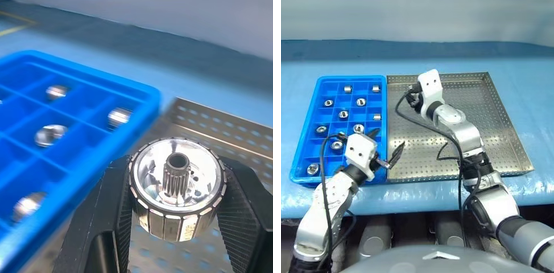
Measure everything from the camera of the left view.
Operator: Would you say the roller @ (176, 187) or the surface at (139, 263) is farther from the camera?
Robot: surface at (139, 263)
Operator: I'd like the distance from the camera to the surface at (202, 132). (Unit: mm) A rough figure will do. Leave out the unit.
Robot: 301
Operator: I'd like to know the distance between the surface at (238, 159) and the roller @ (176, 187). (Unit: mm) A rough figure will do. Leave out the unit.
Robot: 222
Operator: Quick one: depth of the surface at (117, 183)? (Unit: mm) A rough figure will do. Leave out the unit.
Robot: 74
Operator: If I drew a straight line from the surface at (117, 183) to the surface at (222, 215), how long would it be? (Unit: mm) A rough figure will do. Leave out the unit.
Robot: 42
Operator: The surface at (2, 134) is further than the surface at (222, 215) by how much? (Unit: mm) A rough figure will do. Leave out the unit.
Robot: 164
Operator: What distance is the surface at (177, 107) from the camera at? (Unit: mm) A rough figure will do. Leave out the unit.
Robot: 299
